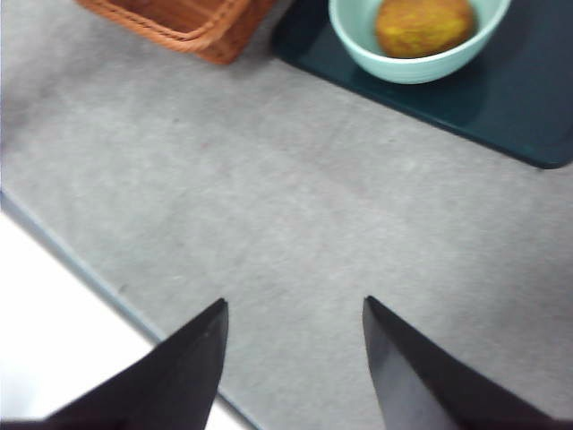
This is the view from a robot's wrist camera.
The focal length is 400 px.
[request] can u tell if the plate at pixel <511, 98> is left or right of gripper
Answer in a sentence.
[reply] To center on the plate at pixel <511, 98>, the arm must translate right.
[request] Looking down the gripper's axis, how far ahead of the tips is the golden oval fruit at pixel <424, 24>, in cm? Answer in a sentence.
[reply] The forward distance from the fingertips along the approach axis to the golden oval fruit at pixel <424, 24> is 21cm.
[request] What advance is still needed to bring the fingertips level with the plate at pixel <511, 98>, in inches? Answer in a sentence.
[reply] Along the tool axis, the plate at pixel <511, 98> sits beyond the tool tip by 8in.
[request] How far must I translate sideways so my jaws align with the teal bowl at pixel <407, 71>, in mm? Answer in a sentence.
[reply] Taken left-right from the claw, the teal bowl at pixel <407, 71> is located 77mm to the right.
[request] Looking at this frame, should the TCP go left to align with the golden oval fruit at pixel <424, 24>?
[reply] No.
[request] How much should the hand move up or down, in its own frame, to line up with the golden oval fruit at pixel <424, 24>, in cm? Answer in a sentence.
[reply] The TCP, moving up or down in the tool frame to center on the golden oval fruit at pixel <424, 24>, needs to go 9cm up.
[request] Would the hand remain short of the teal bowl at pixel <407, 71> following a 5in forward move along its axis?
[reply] Yes.
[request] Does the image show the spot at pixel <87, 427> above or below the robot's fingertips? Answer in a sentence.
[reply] The spot at pixel <87, 427> appears below the robot's fingertips in the image.
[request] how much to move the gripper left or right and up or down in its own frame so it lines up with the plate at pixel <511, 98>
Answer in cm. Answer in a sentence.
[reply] In the tool frame, pointing the fingers straight at the plate at pixel <511, 98> calls for a shift of 16cm to the right and 4cm up.
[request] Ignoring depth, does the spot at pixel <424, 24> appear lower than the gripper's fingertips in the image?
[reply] No.
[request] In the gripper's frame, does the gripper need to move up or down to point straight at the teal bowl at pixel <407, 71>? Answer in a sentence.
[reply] For pointing at the teal bowl at pixel <407, 71>, the required vertical shift in the end effector's frame is up.
